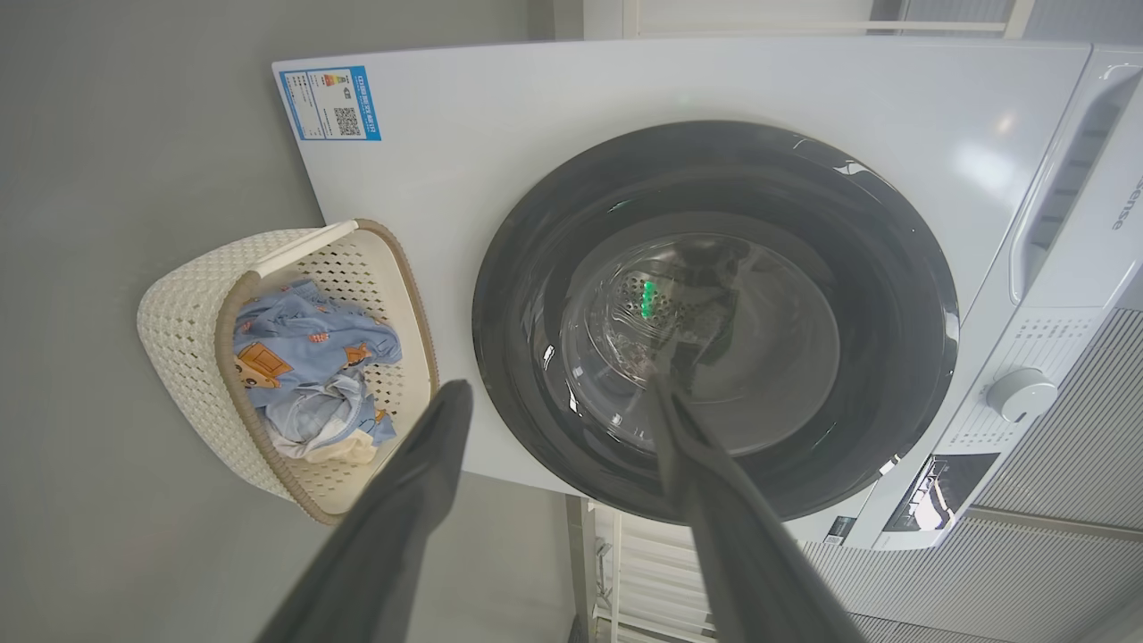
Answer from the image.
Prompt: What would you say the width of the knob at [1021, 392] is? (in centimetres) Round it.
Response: About 5 cm.

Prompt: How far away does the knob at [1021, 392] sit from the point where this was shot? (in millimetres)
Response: About 383 mm.

